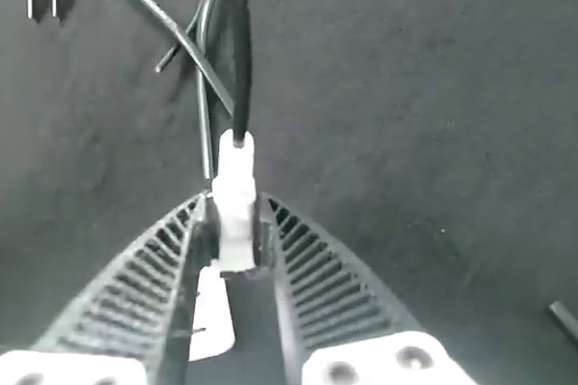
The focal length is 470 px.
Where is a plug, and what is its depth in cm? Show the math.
Pixel: (234, 176)
Endpoints: (234, 145), (234, 272)
Span in pixels = 272 - 145 = 127 px
Actual span ~ 3.4 cm
Depth = focal length * actual span / span in pixels = 470 * 3.4 / 127 = 12.6 cm
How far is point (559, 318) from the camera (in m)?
0.166
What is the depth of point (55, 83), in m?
0.223
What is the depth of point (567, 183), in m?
0.180
